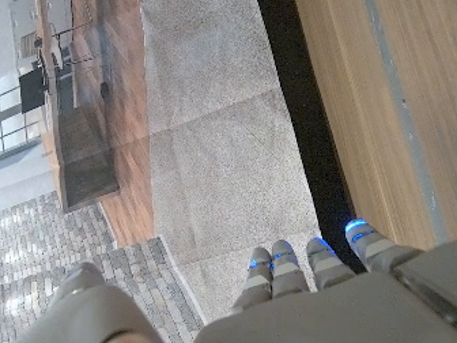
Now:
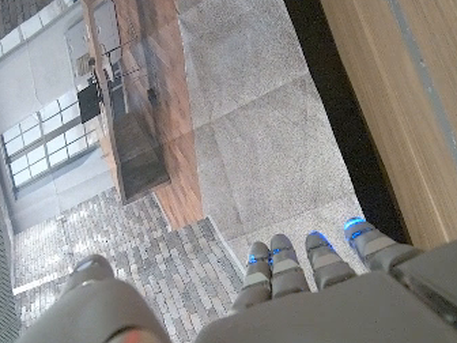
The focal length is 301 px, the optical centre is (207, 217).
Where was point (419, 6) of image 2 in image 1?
[407, 35]
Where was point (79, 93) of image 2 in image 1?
[21, 77]
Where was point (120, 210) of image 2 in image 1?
[60, 218]
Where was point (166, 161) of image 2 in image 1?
[116, 168]
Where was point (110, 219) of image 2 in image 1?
[48, 228]
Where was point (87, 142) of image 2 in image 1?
[27, 135]
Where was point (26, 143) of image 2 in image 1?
out of view
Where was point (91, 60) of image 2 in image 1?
[38, 41]
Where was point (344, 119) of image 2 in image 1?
[314, 142]
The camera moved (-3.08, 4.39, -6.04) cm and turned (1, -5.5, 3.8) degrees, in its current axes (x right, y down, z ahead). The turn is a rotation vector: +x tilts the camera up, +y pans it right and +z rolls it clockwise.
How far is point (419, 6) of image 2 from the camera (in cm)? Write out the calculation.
Match in image 1: (407, 35)
Lens distortion: small, but non-square pixels can throw off triangulation
Estimated depth ≈ 25.9 cm
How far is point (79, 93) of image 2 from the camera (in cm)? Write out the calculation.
Match in image 1: (21, 77)
Lens distortion: small, but non-square pixels can throw off triangulation
Estimated depth ≈ 71.4 cm
